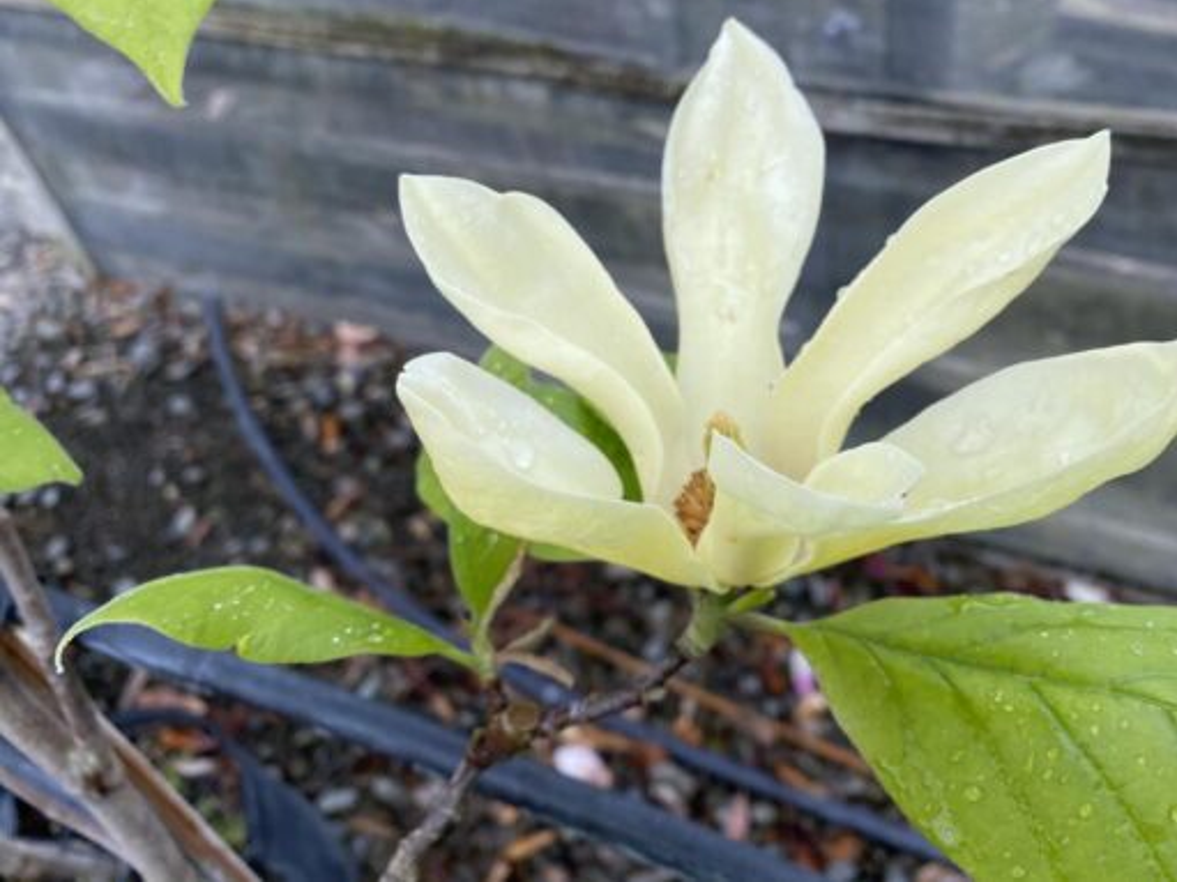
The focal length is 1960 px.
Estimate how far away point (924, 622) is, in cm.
34.1
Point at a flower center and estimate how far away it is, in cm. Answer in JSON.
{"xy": [703, 482], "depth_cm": 37.1}
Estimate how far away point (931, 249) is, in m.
0.349
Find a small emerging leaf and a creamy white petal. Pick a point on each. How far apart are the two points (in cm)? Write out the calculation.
Small emerging leaf: pixel (266, 618), depth ≈ 33.8 cm
Creamy white petal: pixel (738, 224), depth ≈ 36.8 cm
Offset in the image plane ≈ 10.8 cm
Depth offset = 36.8 - 33.8 = 3.0 cm
Straight-line distance = sqrt(offset in the image plane^2 + depth offset^2) = sqrt(10.8^2 + 3.0^2) = 11.2 cm
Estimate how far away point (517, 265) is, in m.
0.354
